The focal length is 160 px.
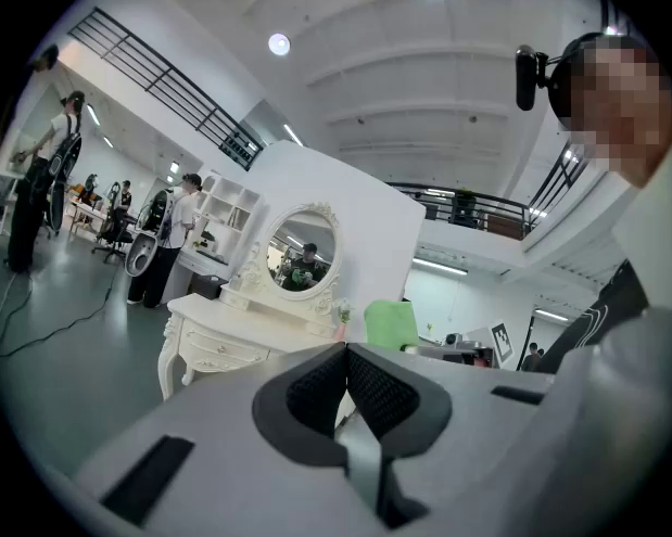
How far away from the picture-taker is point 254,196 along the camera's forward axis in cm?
216.0

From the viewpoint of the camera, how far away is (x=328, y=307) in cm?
114.2

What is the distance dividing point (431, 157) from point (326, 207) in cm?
503.7

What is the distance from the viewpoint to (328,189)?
74.25 inches

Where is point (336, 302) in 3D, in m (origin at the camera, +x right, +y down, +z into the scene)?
(-0.001, 0.223, 1.069)

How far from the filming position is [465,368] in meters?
0.059

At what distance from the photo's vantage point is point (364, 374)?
8.5 centimetres

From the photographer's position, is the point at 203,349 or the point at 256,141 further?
the point at 256,141

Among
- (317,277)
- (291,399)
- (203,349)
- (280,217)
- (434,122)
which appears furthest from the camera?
(434,122)

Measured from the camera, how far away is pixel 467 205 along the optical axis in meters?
2.640

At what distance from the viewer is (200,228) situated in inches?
79.09

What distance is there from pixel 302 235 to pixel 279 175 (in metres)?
2.125

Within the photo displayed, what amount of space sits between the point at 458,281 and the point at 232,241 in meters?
4.842

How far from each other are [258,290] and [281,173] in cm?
243.6

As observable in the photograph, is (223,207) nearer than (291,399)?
No

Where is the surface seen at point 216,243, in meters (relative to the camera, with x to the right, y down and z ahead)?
(-2.455, -0.497, 2.936)

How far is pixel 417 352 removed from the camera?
0.169 m

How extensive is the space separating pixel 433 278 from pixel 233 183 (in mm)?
4404

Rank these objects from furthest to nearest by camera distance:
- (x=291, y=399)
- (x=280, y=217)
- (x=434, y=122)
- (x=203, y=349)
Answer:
(x=434, y=122), (x=280, y=217), (x=203, y=349), (x=291, y=399)

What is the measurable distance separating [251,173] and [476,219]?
486.9 centimetres

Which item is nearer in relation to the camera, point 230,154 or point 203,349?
point 203,349

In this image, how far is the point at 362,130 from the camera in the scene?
413.5 cm

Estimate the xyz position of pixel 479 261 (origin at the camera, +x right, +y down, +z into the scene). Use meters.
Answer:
(2.742, -0.108, 2.518)
